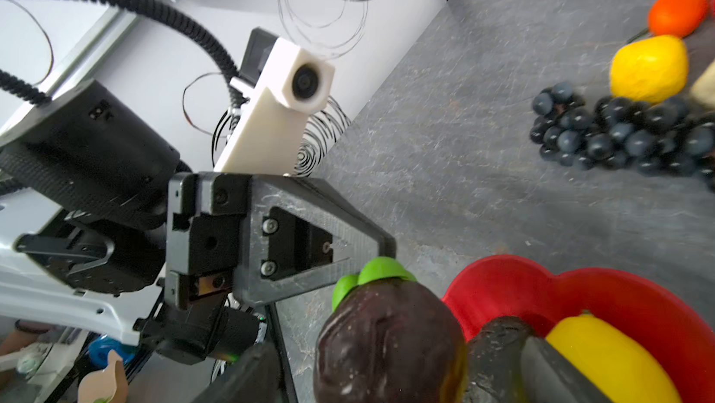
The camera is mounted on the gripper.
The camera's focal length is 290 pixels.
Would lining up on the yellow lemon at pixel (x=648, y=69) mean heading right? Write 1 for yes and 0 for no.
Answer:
1
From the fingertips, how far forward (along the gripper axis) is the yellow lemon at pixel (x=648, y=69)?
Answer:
About 19.8 cm
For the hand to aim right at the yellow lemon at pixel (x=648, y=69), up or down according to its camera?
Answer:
Up
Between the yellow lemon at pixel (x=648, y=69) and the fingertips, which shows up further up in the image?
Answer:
The yellow lemon at pixel (x=648, y=69)
